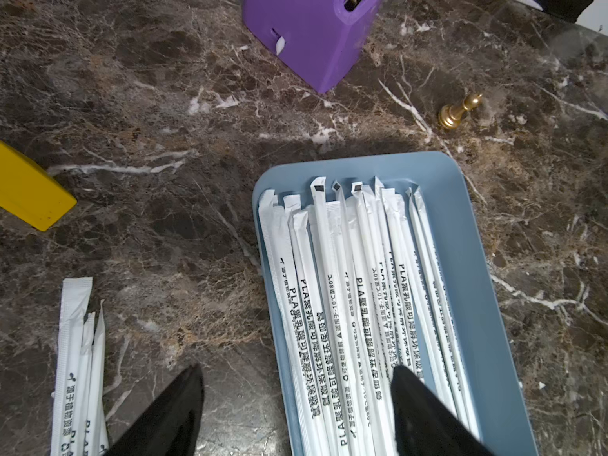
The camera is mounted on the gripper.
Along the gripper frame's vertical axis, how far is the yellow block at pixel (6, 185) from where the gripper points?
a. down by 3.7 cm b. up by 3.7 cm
b
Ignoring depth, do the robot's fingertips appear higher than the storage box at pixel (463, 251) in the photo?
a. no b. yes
a
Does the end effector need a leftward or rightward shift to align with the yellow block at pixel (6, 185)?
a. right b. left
b
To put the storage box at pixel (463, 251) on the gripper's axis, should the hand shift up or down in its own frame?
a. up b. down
b
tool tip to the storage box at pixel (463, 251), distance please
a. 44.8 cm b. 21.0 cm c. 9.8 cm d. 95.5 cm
b
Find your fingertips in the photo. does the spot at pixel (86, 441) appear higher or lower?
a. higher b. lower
b
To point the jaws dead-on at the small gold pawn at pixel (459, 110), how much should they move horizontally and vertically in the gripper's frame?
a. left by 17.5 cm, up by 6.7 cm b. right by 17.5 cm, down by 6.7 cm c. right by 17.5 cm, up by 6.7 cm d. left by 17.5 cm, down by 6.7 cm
c
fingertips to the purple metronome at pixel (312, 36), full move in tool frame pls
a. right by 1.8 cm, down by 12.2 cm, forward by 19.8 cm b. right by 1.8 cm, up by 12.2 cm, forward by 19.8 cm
b
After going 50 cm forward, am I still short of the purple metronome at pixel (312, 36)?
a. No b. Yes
a
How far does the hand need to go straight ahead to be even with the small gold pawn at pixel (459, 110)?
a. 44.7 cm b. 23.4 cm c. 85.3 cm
b
